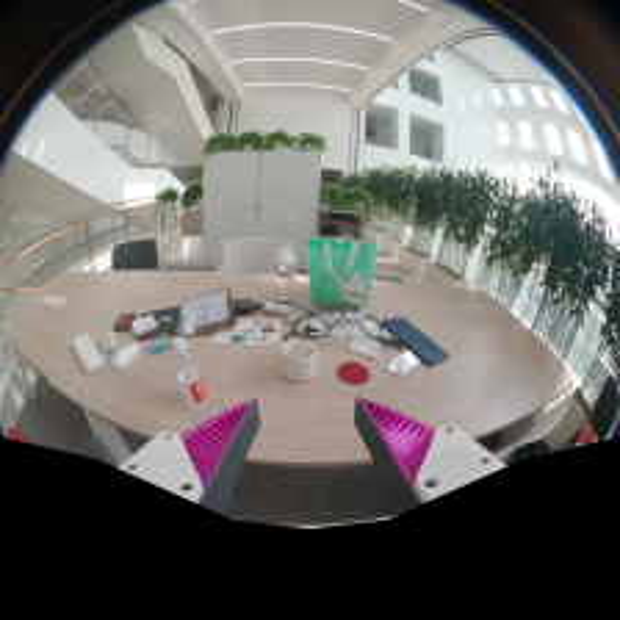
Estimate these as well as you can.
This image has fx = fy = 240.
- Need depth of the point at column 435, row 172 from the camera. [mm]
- Around 2752mm
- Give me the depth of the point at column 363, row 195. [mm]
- Around 2999mm
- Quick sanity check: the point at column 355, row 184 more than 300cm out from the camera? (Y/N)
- Y
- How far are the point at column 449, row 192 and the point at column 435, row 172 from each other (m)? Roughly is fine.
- Around 0.43m
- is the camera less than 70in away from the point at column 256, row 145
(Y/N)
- N
